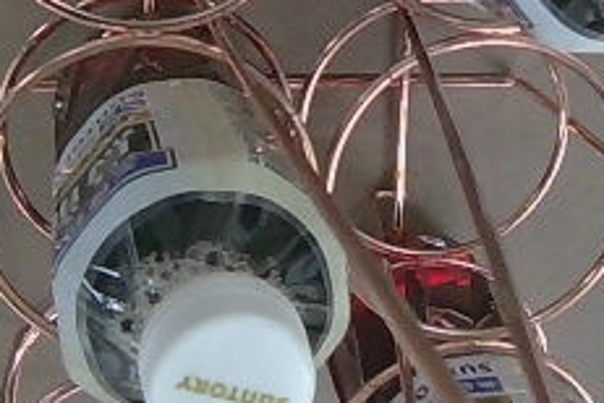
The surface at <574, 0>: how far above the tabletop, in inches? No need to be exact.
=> It's 6 inches up.
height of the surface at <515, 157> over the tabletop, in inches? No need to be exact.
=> It's 0 inches up.
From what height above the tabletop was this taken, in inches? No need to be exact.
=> The camera is at 16 inches.
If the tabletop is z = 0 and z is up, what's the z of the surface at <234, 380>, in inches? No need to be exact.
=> It's 8 inches up.
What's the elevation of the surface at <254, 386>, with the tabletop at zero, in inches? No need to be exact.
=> Its height is 8 inches.
